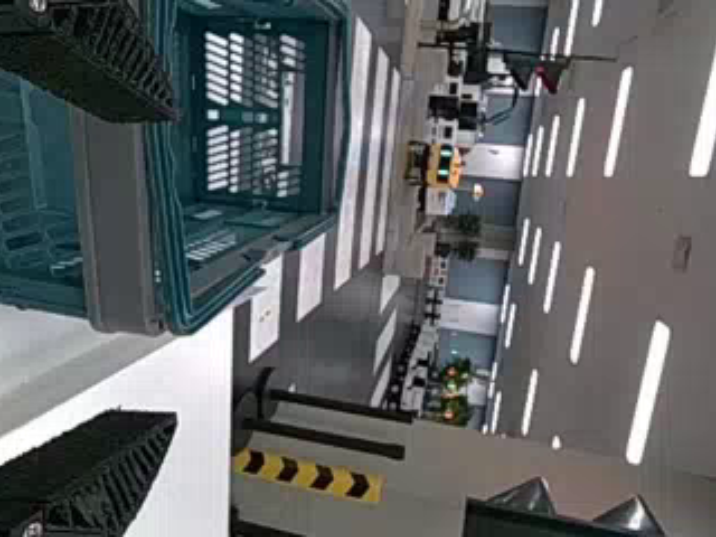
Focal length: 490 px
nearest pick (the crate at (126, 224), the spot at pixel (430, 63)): crate at (126, 224)
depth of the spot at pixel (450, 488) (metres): 2.47
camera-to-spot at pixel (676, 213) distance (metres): 3.86
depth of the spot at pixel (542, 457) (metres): 2.83
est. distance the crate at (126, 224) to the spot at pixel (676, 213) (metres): 4.54
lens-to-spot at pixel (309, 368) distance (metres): 3.82
